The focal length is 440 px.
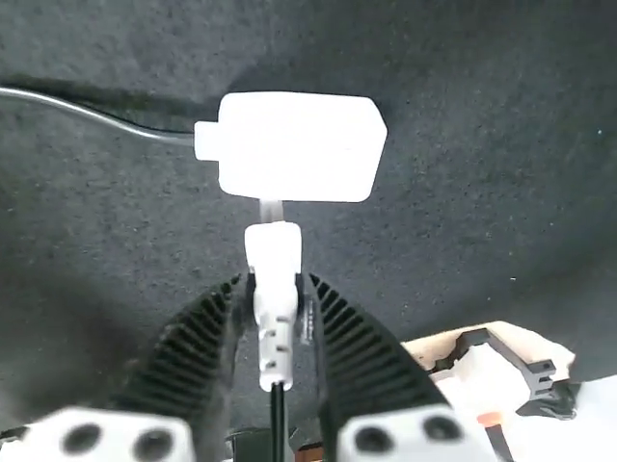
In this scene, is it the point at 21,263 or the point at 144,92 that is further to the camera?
the point at 21,263

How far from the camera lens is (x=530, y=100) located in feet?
0.476

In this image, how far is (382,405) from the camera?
81 millimetres

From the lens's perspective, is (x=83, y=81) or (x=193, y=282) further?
(x=193, y=282)

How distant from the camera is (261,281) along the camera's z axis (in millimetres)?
122

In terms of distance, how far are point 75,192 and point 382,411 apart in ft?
0.424

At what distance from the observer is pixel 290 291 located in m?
0.122

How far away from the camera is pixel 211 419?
0.271 ft

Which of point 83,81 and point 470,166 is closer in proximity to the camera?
point 83,81

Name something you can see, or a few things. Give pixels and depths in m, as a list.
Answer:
- small white two-prong plug [275, 290]: 0.121 m
- white outlet socket [294, 146]: 0.128 m

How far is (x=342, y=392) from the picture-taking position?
8.5 cm

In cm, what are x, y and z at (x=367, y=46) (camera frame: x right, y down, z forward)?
(1.9, -5.2, 12.9)

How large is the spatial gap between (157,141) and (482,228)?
13.1cm

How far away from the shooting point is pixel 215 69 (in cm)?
13.0

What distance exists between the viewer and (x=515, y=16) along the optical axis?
0.127m

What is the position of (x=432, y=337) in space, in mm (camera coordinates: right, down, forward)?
(69, 60, 235)

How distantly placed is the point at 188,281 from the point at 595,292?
0.642 ft

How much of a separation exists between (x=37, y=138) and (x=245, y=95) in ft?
0.225
